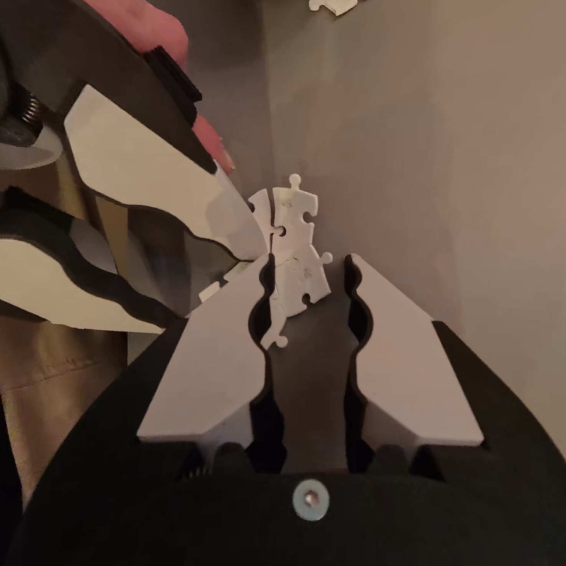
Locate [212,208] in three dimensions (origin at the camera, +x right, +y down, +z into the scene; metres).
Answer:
(-0.026, -0.028, 0.120)

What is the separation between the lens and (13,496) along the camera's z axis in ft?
0.65

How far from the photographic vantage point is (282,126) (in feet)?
0.55

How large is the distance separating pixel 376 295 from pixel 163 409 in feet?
0.23

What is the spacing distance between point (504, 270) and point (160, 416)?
0.485ft

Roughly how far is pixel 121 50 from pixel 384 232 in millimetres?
118

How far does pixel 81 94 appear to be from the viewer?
0.09m

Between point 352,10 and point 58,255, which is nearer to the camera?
point 58,255

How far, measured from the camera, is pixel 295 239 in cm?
15.9

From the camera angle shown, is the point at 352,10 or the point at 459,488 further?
the point at 352,10

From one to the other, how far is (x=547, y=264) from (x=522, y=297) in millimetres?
18

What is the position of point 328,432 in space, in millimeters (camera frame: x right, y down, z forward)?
(23, 74, 150)

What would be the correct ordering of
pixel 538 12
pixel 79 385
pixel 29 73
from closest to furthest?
pixel 29 73
pixel 538 12
pixel 79 385

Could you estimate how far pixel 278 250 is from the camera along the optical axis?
6.35 inches

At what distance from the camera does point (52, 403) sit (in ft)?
0.67

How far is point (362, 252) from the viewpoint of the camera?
15.2cm

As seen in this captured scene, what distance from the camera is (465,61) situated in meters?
0.14

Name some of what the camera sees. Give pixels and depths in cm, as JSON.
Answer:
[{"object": "grey table", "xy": [519, 278], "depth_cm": 13.1}]
